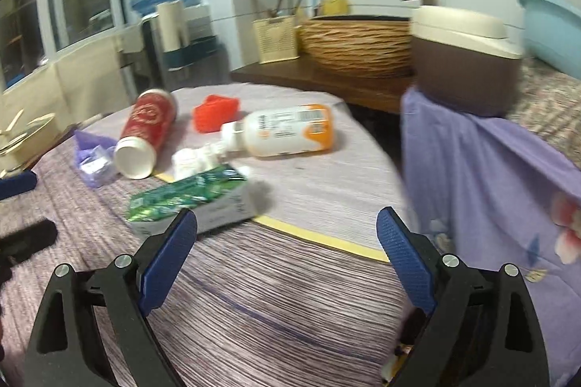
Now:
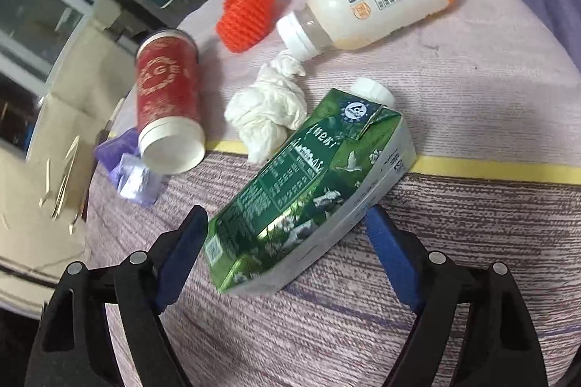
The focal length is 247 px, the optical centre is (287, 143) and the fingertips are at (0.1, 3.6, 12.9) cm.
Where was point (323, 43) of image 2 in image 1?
[242, 145]
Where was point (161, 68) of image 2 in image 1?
[153, 112]
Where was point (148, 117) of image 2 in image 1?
[131, 133]
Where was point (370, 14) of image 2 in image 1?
[267, 138]
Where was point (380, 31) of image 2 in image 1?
[272, 150]
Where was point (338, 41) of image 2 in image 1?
[249, 147]
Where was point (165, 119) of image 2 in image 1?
[141, 140]
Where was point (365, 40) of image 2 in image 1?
[263, 152]
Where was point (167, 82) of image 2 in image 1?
[152, 122]
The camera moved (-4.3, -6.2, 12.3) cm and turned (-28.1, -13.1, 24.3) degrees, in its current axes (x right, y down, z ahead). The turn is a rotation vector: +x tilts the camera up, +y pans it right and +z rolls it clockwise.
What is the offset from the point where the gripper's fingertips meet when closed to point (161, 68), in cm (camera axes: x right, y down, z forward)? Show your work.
Match in image 1: (153, 112)
Lens distortion: too large to triangulate
Estimated depth ≈ 21.8 cm
Right of the camera ≈ -12.7 cm
Down from the camera ≈ -7.6 cm
From the fingertips = (right, down, depth) - fingertips = (-12.7, -7.6, 21.8) - (0.1, 3.6, 12.9) = (-12.8, -11.2, 8.9) cm
Between the fingers? no
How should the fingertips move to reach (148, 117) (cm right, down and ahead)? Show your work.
Match in image 1: (131, 133)
Lens distortion: too large to triangulate
Estimated depth ≈ 19.2 cm
Right of the camera ≈ -12.2 cm
Down from the camera ≈ -2.2 cm
From the fingertips = (right, down, depth) - fingertips = (-12.2, -2.2, 19.2) - (0.1, 3.6, 12.9) = (-12.3, -5.8, 6.3) cm
Between the fingers? no
